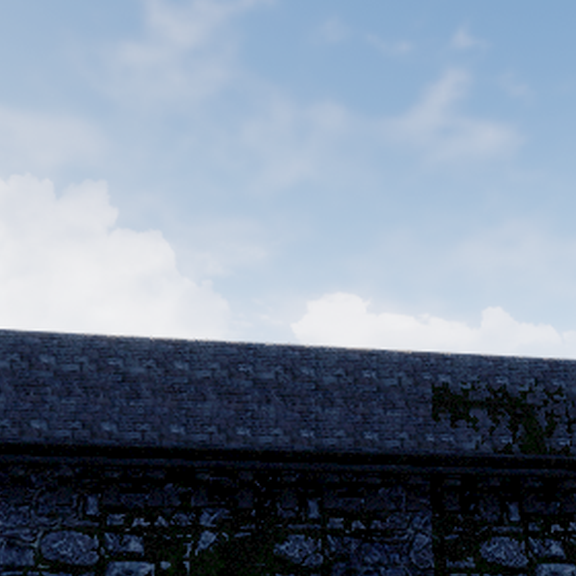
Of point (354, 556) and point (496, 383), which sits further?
point (496, 383)

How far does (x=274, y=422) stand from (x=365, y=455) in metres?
2.26

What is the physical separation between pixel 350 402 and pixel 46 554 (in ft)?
24.8

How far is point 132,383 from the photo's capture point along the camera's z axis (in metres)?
15.1

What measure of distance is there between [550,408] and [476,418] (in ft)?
6.57

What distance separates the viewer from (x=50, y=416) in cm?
1465

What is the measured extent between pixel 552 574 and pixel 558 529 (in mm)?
1076

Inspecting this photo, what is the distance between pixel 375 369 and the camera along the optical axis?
16.0 m

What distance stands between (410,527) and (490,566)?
213 centimetres

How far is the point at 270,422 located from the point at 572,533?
314 inches

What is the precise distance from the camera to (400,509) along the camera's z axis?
1539cm

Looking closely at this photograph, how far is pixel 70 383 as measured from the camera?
49.1ft

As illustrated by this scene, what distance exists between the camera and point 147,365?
15318 millimetres

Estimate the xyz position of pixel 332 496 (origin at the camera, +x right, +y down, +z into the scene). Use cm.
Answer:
(104, 497, 1516)

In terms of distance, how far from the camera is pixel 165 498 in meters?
14.8

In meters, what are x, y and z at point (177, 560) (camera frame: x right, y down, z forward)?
(-2.45, 6.13, 14.39)

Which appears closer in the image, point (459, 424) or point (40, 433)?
point (40, 433)

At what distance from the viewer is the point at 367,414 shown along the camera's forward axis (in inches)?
613

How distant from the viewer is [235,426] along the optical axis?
1508 cm

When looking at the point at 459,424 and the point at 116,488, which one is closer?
the point at 116,488

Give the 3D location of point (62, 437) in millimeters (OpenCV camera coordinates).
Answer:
(-4978, 3374, 14531)
